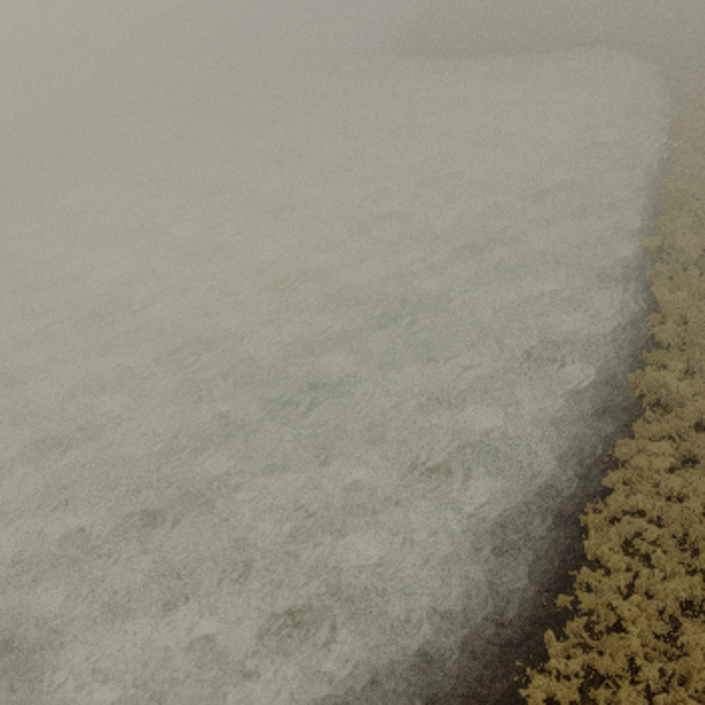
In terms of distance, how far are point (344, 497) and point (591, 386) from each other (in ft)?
23.7

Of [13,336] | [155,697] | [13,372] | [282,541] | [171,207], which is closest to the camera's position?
[155,697]

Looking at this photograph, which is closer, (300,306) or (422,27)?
(300,306)

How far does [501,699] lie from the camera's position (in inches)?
423

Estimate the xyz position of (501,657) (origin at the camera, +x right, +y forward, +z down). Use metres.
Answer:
(2.70, 11.40, 5.58)

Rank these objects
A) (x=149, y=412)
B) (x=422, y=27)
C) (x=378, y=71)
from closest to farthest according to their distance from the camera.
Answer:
(x=149, y=412)
(x=378, y=71)
(x=422, y=27)

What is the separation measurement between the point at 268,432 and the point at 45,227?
22.3 metres

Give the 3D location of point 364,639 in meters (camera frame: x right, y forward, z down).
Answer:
(0.23, 12.16, 5.64)

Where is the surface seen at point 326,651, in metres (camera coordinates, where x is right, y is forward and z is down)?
(-0.51, 12.07, 5.85)

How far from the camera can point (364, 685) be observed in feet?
37.2

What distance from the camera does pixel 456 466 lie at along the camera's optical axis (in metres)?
15.7

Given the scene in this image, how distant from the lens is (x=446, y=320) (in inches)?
833

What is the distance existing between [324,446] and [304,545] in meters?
3.24

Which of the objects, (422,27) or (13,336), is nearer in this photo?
(13,336)

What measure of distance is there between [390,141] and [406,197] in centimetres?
807

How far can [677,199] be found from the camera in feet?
79.2

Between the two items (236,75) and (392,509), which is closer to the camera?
(392,509)

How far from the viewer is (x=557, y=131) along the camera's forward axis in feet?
111

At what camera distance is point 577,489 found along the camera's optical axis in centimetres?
1440

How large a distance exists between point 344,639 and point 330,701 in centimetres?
127
